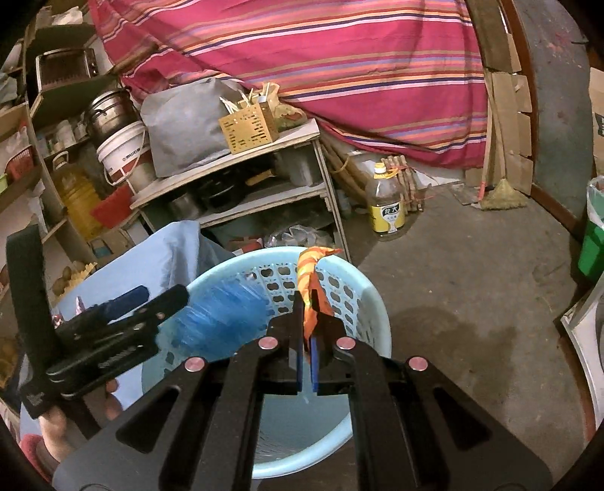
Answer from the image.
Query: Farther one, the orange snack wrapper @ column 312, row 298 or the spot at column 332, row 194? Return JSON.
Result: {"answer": "spot at column 332, row 194"}
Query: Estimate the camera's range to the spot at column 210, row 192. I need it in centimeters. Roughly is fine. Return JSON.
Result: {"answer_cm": 83}
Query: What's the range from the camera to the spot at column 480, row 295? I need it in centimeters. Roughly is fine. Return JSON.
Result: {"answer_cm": 63}
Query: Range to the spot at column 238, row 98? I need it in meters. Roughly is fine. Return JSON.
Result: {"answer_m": 0.73}
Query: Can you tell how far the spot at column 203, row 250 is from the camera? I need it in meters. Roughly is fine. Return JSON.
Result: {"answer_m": 0.48}
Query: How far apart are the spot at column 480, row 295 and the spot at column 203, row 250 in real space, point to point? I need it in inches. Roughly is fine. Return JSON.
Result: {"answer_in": 35}
